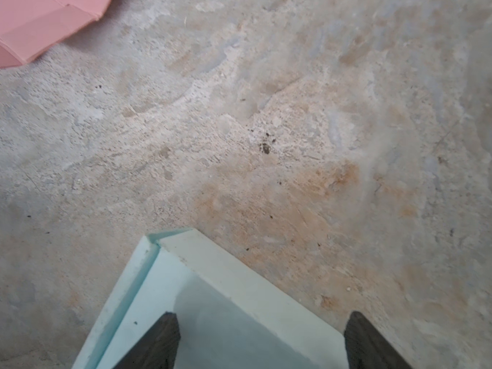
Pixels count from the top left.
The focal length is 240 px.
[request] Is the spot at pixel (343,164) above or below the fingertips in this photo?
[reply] In the photo, the spot at pixel (343,164) is above the fingertips.
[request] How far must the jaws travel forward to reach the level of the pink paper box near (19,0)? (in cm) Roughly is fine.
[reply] About 15 centimetres along the axis.
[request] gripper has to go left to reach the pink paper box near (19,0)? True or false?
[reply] True
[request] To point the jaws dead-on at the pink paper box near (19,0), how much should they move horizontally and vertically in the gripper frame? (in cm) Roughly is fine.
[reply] You'd move 16 centimetres left and 12 centimetres up.
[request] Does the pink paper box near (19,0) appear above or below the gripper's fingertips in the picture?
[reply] In the picture, the pink paper box near (19,0) is above the gripper's fingertips.
